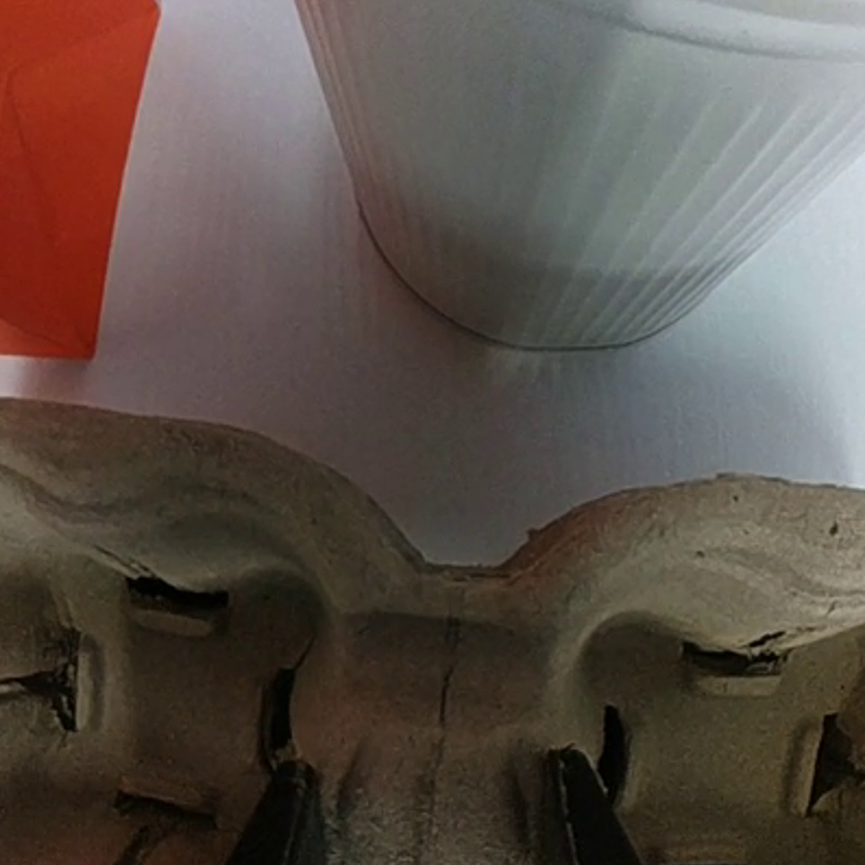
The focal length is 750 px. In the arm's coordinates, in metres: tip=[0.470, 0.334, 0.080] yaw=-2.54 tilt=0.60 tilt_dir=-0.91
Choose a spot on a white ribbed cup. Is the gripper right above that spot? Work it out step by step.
White ribbed cup: pixel (591, 88)
Spot straight below the gripper: (432, 797)
Offset right in the picture ~ 0.018 m
Offset up in the picture ~ 0.079 m
Picture right, in the arm's axes = (cos(yaw), sin(yaw)) = (cos(-2.54), sin(-2.54)) = (-0.824, -0.566)
Picture up, in the arm's axes = (-sin(yaw), cos(yaw)) = (0.566, -0.824)
Move = offset right * picture right + offset up * picture up = 0.018 * (-0.824, -0.566) + 0.079 * (0.566, -0.824) = (0.030, -0.075) m
Target = tip + move = (0.470, 0.334) + (0.030, -0.075) = (0.500, 0.259) m
Distance to move = sqrt(0.030**2 + (-0.075)**2) = 0.081 m
Lined up (within 0.02 m)? 0.081 >= 0.02, so no
